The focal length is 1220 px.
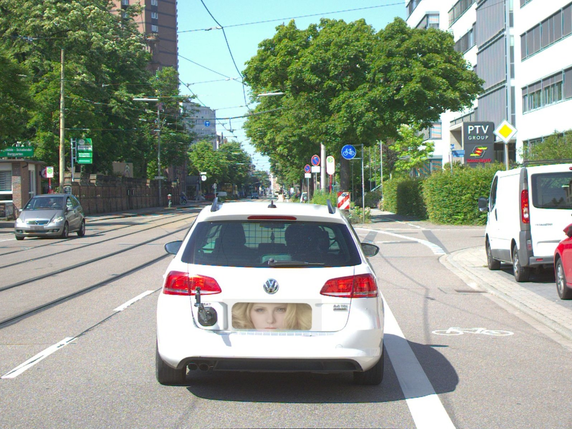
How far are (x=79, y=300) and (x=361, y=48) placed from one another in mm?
36479

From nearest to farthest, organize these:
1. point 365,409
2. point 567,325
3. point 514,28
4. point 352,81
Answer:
point 365,409 < point 567,325 < point 352,81 < point 514,28

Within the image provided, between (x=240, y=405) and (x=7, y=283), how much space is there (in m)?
12.4

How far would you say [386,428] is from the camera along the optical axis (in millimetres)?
7914

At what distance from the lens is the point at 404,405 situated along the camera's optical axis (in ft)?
28.9

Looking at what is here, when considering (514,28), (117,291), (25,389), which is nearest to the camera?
(25,389)

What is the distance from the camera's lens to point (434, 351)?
11.8 meters

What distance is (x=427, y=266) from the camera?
24513mm

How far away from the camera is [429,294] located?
728 inches

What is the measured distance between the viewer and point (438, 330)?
1370 centimetres

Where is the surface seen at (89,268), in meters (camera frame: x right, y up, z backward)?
(-3.87, -1.05, -24.13)

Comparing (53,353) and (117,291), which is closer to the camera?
(53,353)

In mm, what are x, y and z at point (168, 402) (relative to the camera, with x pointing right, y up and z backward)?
(-843, -1335, -8796)

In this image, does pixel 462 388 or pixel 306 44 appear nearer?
pixel 462 388

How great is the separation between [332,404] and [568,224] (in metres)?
9.16

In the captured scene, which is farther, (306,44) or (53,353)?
(306,44)

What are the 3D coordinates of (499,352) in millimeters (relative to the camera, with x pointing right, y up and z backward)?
(2032, -1304, -11644)

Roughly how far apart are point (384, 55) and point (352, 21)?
522cm

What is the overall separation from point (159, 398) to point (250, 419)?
99cm

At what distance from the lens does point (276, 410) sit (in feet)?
27.9

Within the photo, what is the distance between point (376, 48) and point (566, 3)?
48.6 feet

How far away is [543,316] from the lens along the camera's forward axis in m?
15.2

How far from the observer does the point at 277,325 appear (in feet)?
27.0
